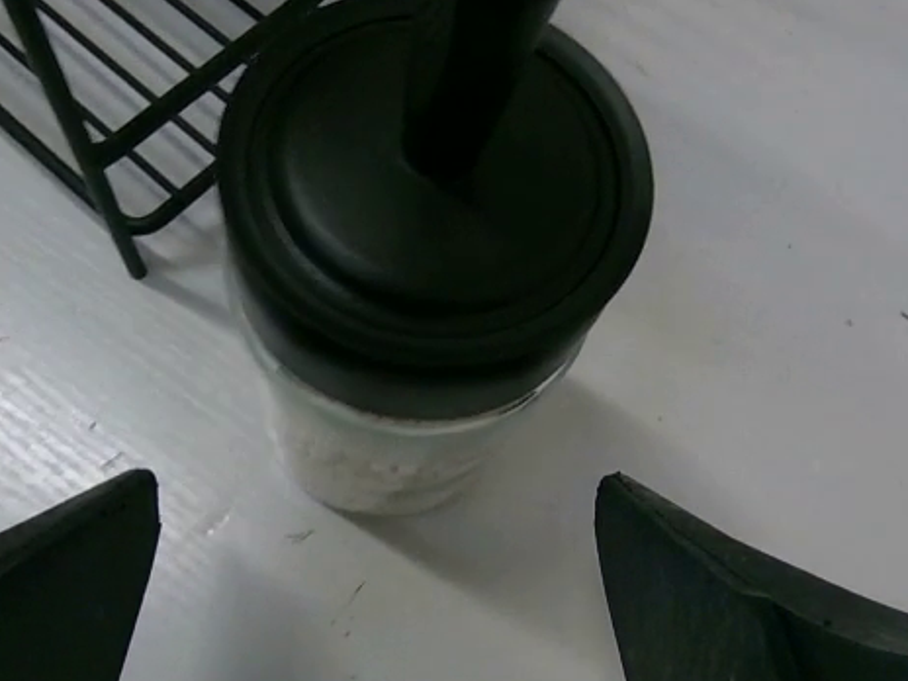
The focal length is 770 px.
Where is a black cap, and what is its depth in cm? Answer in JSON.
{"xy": [431, 255], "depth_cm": 9.9}
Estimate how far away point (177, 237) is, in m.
0.217
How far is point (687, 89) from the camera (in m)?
0.253
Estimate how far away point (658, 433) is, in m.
0.212
